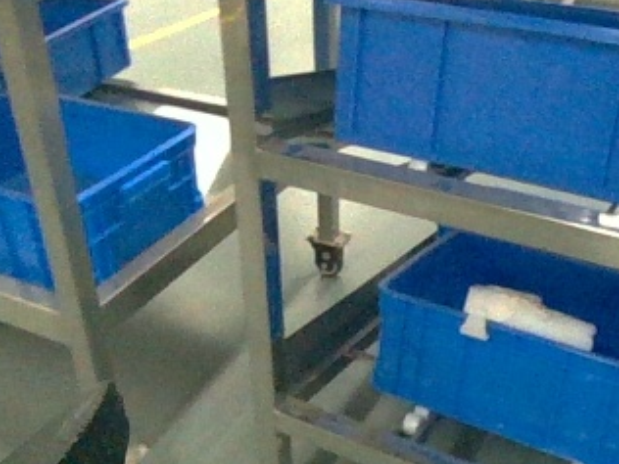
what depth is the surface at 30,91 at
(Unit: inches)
38.8 in
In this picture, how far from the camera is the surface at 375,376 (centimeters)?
116.6 cm
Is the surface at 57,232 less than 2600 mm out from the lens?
yes
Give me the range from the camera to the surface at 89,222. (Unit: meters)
1.165 m
